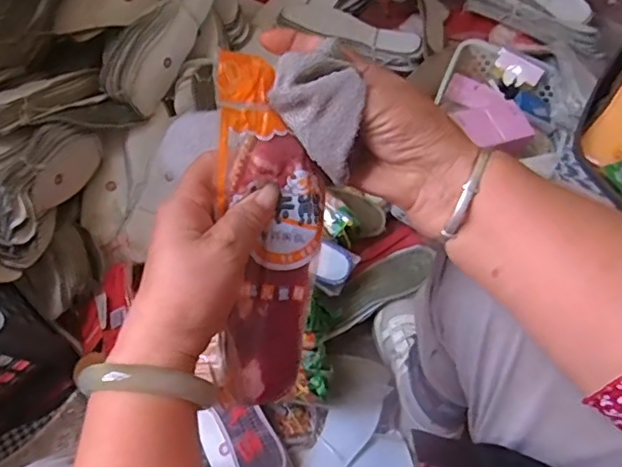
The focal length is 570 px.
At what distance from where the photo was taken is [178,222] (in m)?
0.31

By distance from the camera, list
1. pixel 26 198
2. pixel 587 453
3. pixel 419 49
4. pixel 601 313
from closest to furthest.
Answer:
pixel 601 313, pixel 587 453, pixel 26 198, pixel 419 49

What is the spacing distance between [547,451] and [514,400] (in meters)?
0.04

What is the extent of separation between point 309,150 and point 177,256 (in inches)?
3.96

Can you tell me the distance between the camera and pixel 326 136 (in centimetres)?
33.5

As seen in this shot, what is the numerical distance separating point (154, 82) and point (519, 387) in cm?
64.6

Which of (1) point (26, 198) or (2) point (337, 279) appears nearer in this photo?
(1) point (26, 198)

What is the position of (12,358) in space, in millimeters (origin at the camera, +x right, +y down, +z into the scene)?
(-358, 148, 653)

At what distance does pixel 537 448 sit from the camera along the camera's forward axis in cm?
40.9

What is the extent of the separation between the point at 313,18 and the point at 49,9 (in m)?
0.42

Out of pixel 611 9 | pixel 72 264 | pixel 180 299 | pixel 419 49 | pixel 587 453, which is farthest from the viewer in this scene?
pixel 611 9

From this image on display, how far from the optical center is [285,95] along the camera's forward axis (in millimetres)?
327

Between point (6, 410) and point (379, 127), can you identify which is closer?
point (379, 127)

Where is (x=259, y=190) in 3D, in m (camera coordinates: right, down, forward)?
(-0.032, -0.025, 0.337)

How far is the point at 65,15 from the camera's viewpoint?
87.2 centimetres

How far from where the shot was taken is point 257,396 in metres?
0.35

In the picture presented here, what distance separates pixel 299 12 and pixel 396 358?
60.3cm

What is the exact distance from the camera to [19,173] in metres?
0.67

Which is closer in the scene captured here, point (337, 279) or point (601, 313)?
point (601, 313)

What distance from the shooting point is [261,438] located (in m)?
0.72

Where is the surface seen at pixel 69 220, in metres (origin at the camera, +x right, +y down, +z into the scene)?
(-0.342, -0.018, 0.783)

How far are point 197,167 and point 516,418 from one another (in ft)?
0.94

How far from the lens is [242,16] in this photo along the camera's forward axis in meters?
0.94
